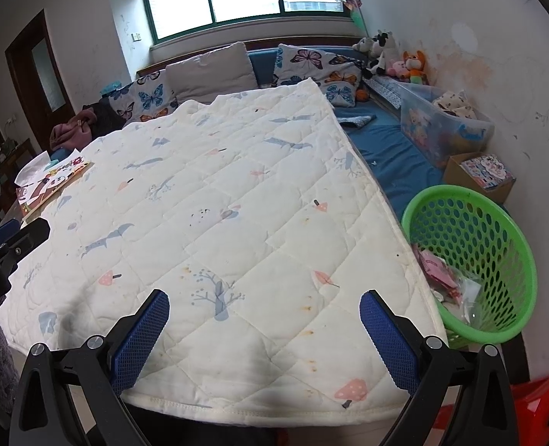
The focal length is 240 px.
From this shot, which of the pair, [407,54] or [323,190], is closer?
[323,190]

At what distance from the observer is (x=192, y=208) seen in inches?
11.62

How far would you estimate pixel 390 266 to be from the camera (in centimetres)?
20.9

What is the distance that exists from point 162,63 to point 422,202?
7.252ft

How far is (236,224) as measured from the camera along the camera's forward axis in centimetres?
26.8

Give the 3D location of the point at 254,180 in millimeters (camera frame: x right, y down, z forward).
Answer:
(-28, -59, 323)

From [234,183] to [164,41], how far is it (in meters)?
2.56

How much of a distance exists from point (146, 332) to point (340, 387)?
0.476 ft

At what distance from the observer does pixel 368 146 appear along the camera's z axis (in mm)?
923

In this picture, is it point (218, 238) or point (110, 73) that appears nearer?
point (218, 238)

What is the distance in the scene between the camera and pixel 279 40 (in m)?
1.52

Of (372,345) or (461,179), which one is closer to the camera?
(372,345)

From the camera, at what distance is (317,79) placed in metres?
1.32

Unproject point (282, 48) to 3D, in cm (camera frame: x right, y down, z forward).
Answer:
(6.5, -117.7, 128.2)

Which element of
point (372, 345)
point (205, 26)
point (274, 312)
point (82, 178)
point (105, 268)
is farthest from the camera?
point (205, 26)

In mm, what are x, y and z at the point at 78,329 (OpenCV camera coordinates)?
(-224, 123, 181)

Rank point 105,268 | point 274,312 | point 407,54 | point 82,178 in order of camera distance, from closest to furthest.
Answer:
point 274,312 → point 105,268 → point 82,178 → point 407,54

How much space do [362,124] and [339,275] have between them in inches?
42.58

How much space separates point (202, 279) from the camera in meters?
0.22

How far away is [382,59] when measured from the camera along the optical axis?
3.775 feet

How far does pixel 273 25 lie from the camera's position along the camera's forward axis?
1646 millimetres

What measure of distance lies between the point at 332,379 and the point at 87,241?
0.37m

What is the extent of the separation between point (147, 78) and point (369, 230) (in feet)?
6.00
